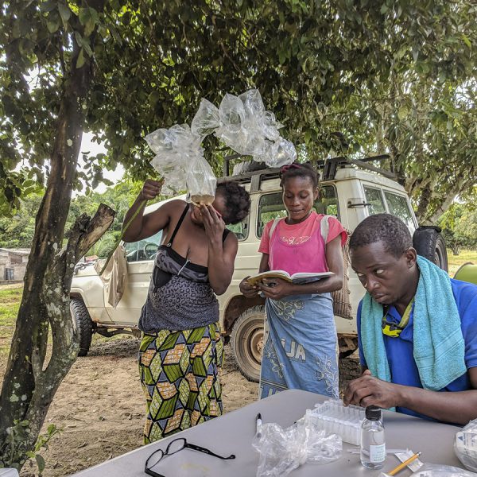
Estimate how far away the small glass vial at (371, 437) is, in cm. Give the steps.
Edges: (373, 406), (373, 468)
Real size across the view ≈ 15.0 cm
Apparent size = 468 - 406 = 62 px
Focal length ≈ 420 px
Distance from the camera = focal length * real size / apparent size = 420 * 15.0 / 62 = 101.6 cm
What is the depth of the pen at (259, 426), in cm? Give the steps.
Edges: (259, 412), (258, 436)
Real size across the view ≈ 6.8 cm
Apparent size = sqrt((259 - 258)^2 + (436 - 412)^2) = 24 px
Distance from the camera = focal length * real size / apparent size = 420 * 6.8 / 24 = 119.0 cm
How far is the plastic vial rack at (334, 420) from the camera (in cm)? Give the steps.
Edges: (306, 410), (361, 427)
Real size across the view ≈ 16.2 cm
Apparent size = sqrt((361 - 306)^2 + (427 - 410)^2) = 58 px
Distance from the camera = focal length * real size / apparent size = 420 * 16.2 / 58 = 117.3 cm
